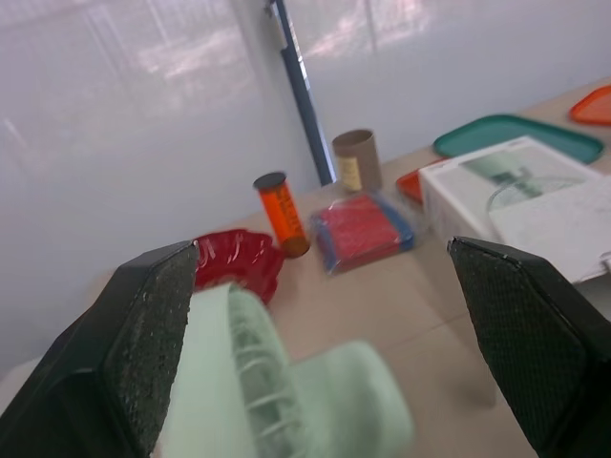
In camera coordinates, point (x=581, y=190) has a depth of 0.351 metres.
The distance from the camera to point (x=46, y=370) comes out to 0.057 metres.
The vector from point (x=353, y=27) to point (x=553, y=279) has a length of 0.813 metres.
